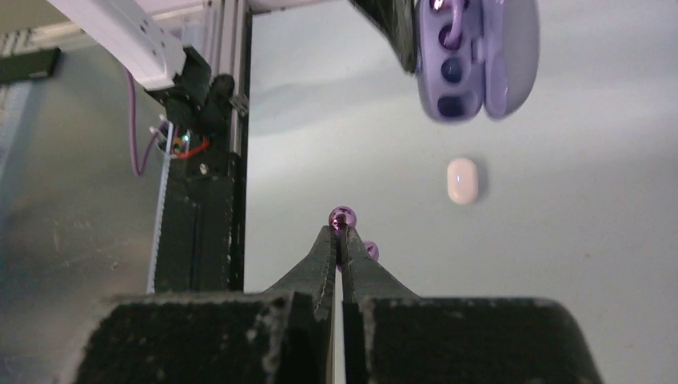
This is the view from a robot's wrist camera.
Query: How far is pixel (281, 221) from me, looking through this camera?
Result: 51 cm
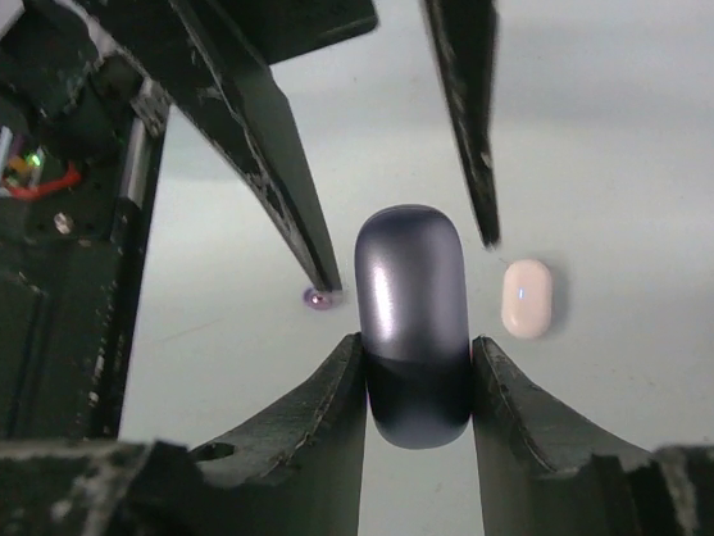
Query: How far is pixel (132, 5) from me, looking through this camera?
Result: 13 cm
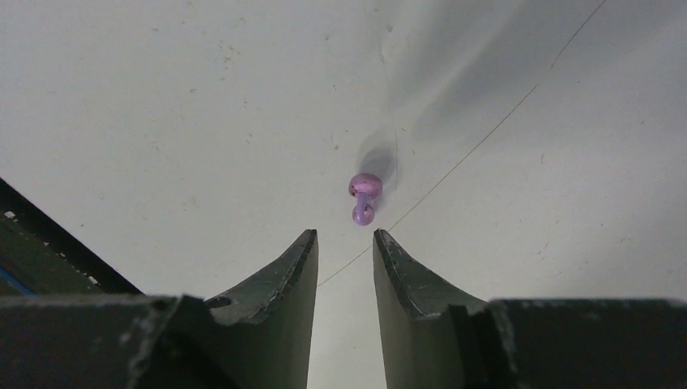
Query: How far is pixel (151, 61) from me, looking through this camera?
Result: 19 cm
